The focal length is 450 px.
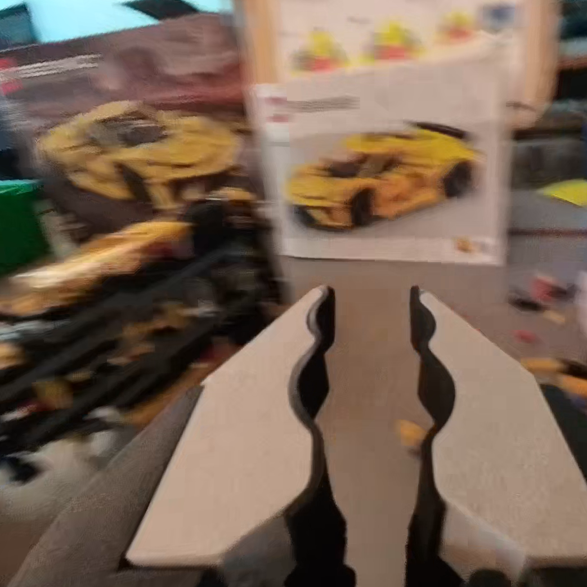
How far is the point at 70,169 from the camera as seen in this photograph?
0.764 metres

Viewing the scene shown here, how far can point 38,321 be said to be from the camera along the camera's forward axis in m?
0.314

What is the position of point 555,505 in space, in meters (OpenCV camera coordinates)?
(0.040, 0.032, 0.060)

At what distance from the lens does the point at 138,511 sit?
72 millimetres

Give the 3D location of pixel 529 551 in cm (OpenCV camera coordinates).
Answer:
(3.3, 3.6, 5.4)

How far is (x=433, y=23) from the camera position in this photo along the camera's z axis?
480 millimetres

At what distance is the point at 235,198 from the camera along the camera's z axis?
1.262 feet

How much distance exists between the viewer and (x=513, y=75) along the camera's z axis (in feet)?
1.452

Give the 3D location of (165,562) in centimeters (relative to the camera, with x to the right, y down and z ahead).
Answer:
(-1.7, 3.7, 6.3)

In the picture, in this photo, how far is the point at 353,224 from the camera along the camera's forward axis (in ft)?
1.736

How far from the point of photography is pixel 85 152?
0.742 metres

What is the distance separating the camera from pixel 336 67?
1.775 feet
